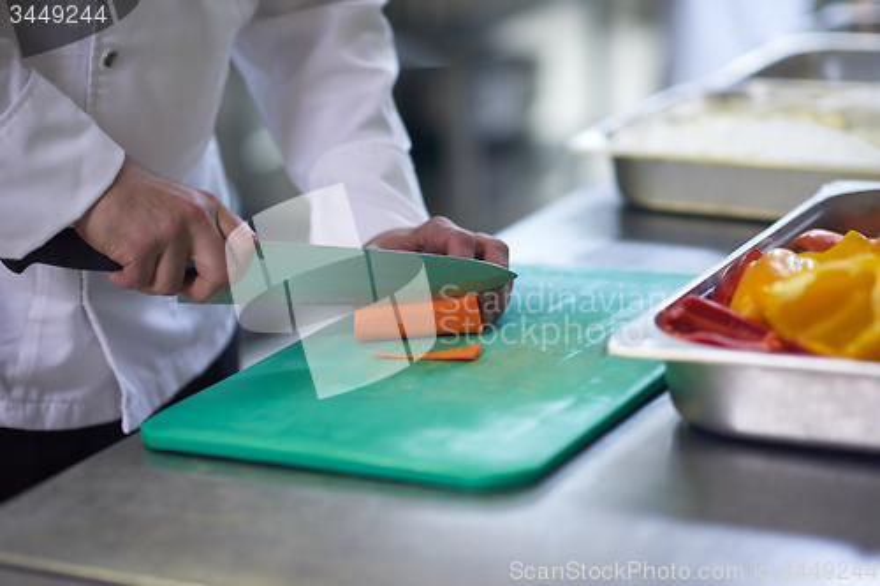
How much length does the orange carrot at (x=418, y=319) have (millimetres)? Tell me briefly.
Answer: The maximum extent of the orange carrot at (x=418, y=319) is roughly 88 mm.
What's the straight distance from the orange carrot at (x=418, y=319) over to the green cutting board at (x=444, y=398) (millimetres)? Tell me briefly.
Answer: Straight-line distance, the orange carrot at (x=418, y=319) to the green cutting board at (x=444, y=398): 108 mm.
